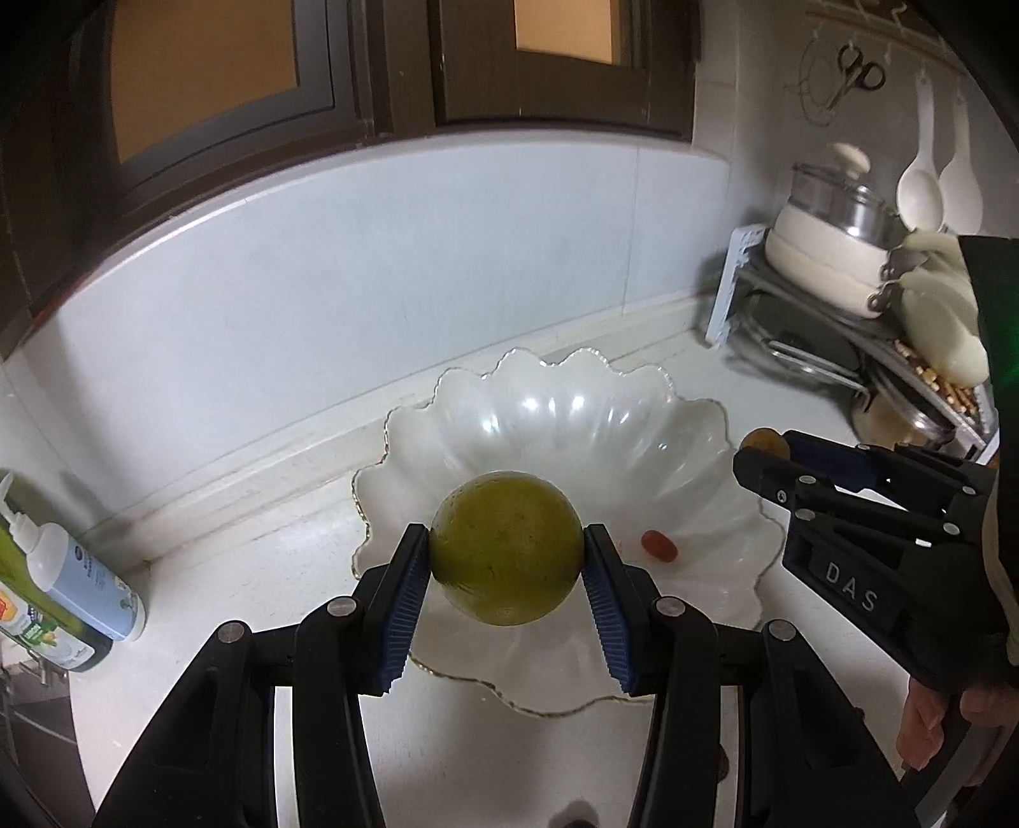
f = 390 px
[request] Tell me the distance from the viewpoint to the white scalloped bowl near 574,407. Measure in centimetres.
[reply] about 33.9 cm
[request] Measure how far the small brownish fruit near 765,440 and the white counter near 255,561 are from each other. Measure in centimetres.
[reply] about 36.8 cm
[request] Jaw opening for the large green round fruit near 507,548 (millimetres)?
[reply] about 42 mm
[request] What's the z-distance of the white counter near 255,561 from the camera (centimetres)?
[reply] about 27.1 cm
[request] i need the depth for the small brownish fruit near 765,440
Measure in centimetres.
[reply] about 15.3 cm
